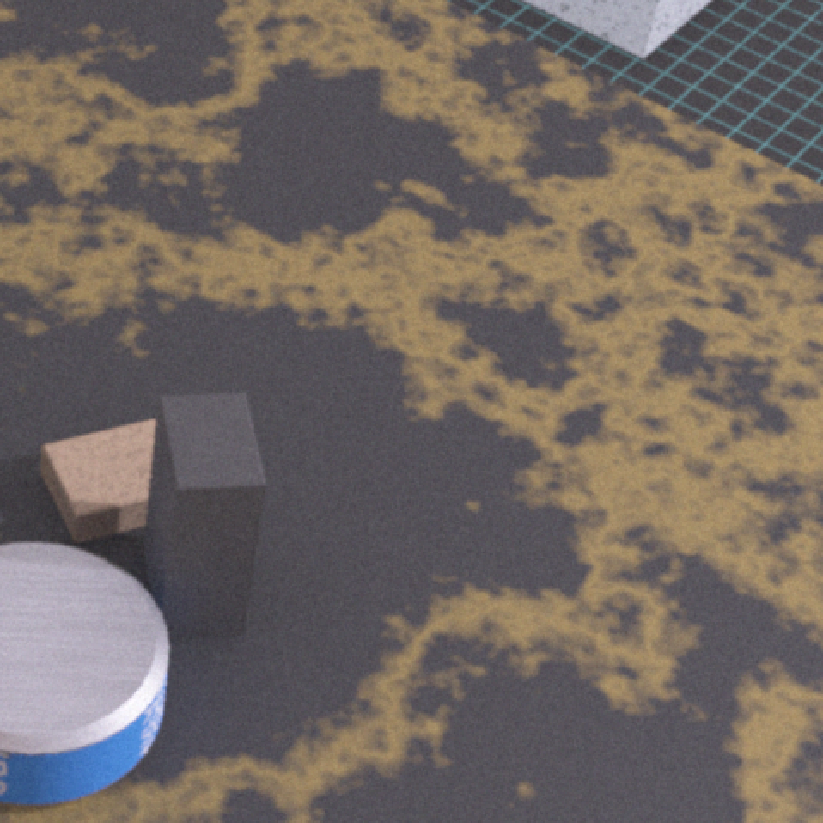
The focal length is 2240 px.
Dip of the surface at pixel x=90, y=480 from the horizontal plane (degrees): 0
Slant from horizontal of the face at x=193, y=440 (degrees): 0
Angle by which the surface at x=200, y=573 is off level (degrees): 90
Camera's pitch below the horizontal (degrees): 44
